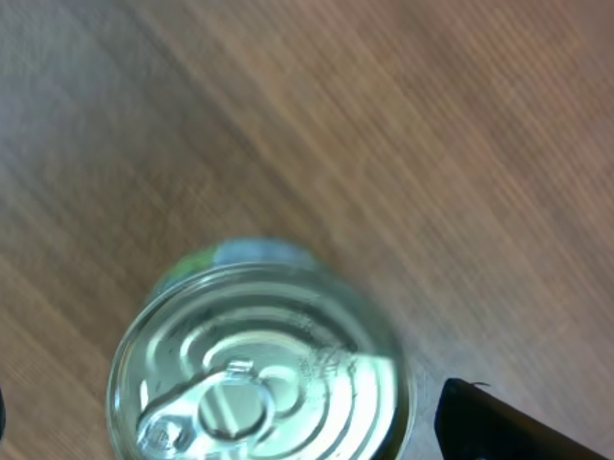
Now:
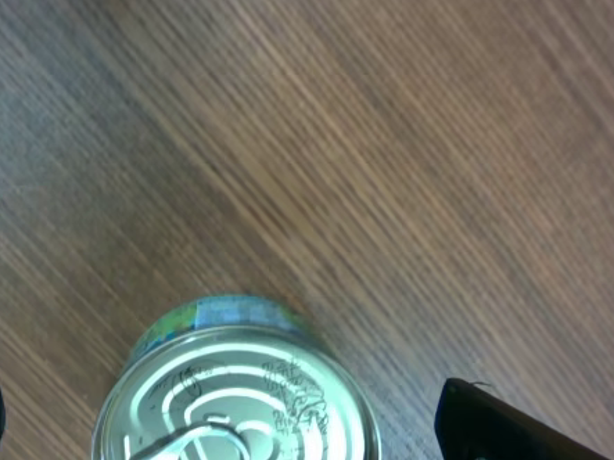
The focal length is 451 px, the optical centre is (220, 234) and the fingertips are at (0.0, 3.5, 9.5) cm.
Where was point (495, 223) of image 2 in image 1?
[542, 157]
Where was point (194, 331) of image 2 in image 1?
[214, 267]
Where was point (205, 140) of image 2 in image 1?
[225, 68]
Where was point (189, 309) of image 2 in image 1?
[208, 249]
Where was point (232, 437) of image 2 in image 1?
[254, 384]
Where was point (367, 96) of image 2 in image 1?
[406, 17]
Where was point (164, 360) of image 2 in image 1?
[182, 302]
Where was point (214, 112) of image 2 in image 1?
[234, 37]
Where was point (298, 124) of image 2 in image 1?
[328, 48]
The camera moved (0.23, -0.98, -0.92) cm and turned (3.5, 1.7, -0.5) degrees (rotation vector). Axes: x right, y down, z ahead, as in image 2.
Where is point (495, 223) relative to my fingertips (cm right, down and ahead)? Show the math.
Match in image 1: (542, 157)
Lens distortion: small
Without the rotation = (542, 157) rotated by (-3.5, -1.7, 0.5) degrees = (520, 189)
Parallax in y = 189 - 223 = -34 px
Pixels from centre = 189 - 234 = -45 px
Depth = (focal length * move down - pixels from centre * move ahead) / parallax = (451 * (-0.98) - (-45) * (-0.92)) / (-34) = (-441.98 - 41.4) / (-34) = -483.38 / (-34) = 14.2 cm
Right of the camera = (x - centre x) * depth / focal length = (495 - 220) * 14.2 / 451 = 8.7 cm
Down from the camera = (y - centre y) * depth / focal length = (223 - 234) * 14.2 / 451 = -0.3 cm
From the fingertips = (right, down, depth) - fingertips = (8.7, -0.3, 14.2) - (0.0, 3.5, 9.5) = (8.7, -3.8, 4.7) cm
Between the fingers? no
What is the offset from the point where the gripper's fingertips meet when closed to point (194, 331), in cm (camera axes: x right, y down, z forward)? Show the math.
Match in image 1: (214, 267)
Lens distortion: small
Without the rotation = (214, 267) rotated by (-3.5, -1.7, 0.5) degrees = (200, 295)
Parallax in y = 295 - 331 = -36 px
Pixels from centre = 295 - 234 = 61 px
Depth = (focal length * move down - pixels from centre * move ahead) / parallax = (451 * (-0.98) - 61 * (-0.92)) / (-36) = (-441.98 - (-56.12)) / (-36) = -385.86 / (-36) = 10.7 cm
Right of the camera = (x - centre x) * depth / focal length = (194 - 220) * 10.7 / 451 = -0.6 cm
Down from the camera = (y - centre y) * depth / focal length = (331 - 234) * 10.7 / 451 = 2.3 cm
From the fingertips = (right, down, depth) - fingertips = (-0.6, 2.3, 10.7) - (0.0, 3.5, 9.5) = (-0.6, -1.2, 1.2) cm
Between the fingers? no
